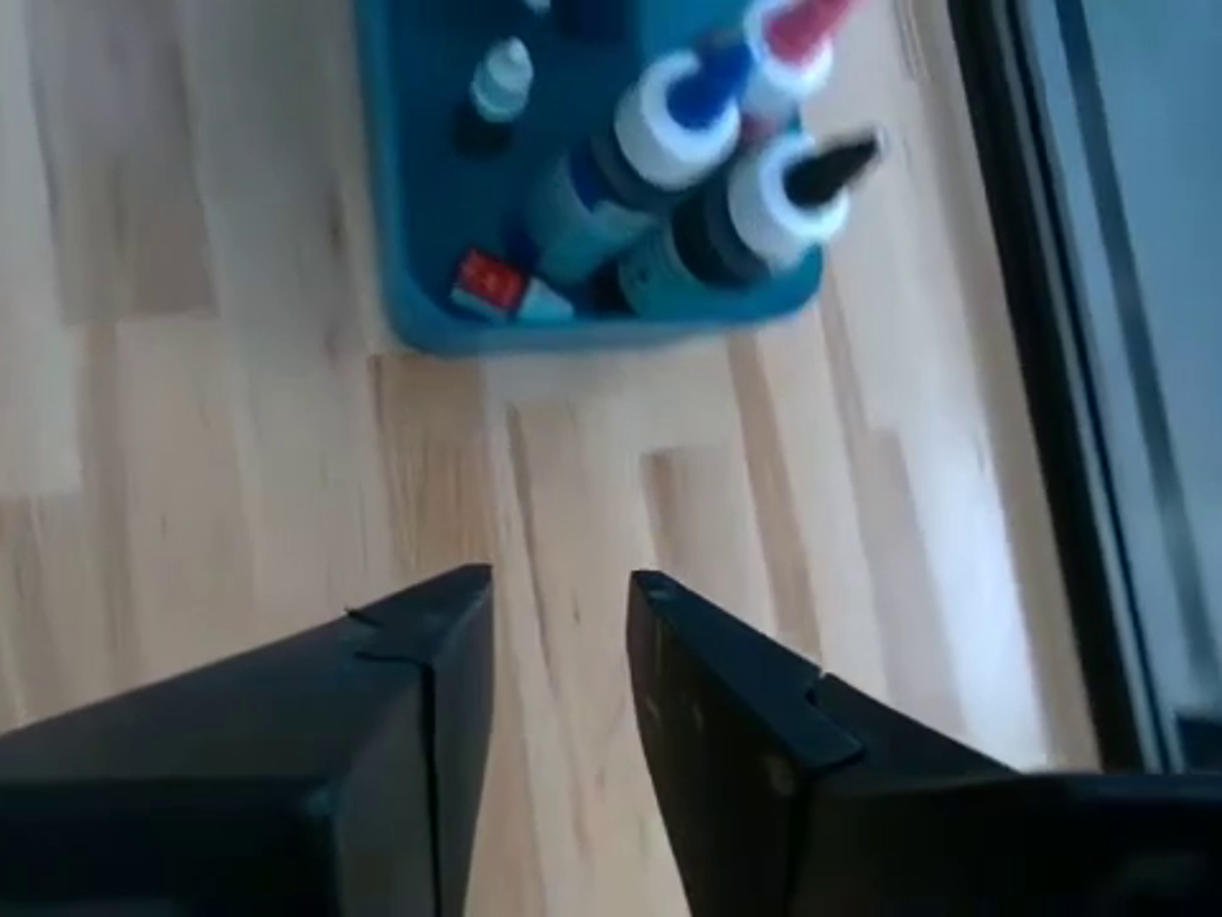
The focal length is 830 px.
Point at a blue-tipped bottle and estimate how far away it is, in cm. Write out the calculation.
Location: (625, 177)
Edge pixels: (607, 128), (678, 198)
Apparent size = sqrt((678 - 607)**2 + (198 - 128)**2) = 100 px
True size ~ 2.5 cm
Distance from the camera = focal length * true size / apparent size = 830 * 2.5 / 100 = 20.8 cm
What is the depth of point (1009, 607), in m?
0.33
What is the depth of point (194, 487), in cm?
24.9
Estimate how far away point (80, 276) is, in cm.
24.5
